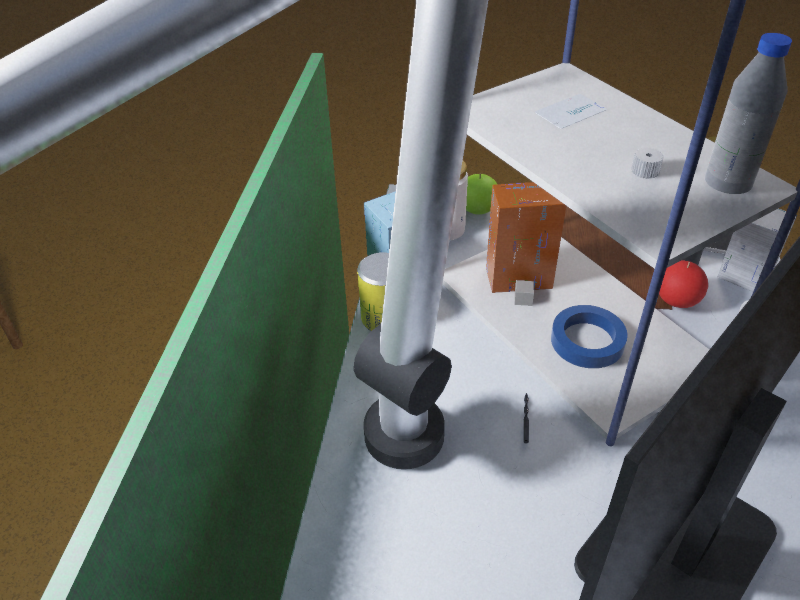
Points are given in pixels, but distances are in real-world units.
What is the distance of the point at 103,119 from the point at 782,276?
3.053m

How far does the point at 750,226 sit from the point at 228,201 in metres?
1.882

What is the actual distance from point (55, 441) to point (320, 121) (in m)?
1.150

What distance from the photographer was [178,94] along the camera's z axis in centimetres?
321.5

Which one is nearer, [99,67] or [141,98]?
[99,67]

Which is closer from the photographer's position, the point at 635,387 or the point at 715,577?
the point at 715,577

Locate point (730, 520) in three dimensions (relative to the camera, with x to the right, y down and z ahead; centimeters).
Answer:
(40.5, 27.0, 92.7)

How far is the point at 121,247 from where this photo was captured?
2.475 metres

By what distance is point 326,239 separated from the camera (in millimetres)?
1468

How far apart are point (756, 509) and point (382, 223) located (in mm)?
649

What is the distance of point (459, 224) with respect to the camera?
1.322 meters

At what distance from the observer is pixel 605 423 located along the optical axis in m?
1.033

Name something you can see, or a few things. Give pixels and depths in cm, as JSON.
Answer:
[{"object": "box", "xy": [751, 250], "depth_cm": 119.4}]

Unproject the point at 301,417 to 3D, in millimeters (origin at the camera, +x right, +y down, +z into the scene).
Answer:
(-180, 215, 1384)

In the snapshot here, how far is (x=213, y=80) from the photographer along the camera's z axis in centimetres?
330.0

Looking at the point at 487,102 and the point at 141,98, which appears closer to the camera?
the point at 487,102

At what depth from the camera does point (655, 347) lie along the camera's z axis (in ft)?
3.716

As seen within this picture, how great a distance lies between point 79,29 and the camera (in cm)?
51.6
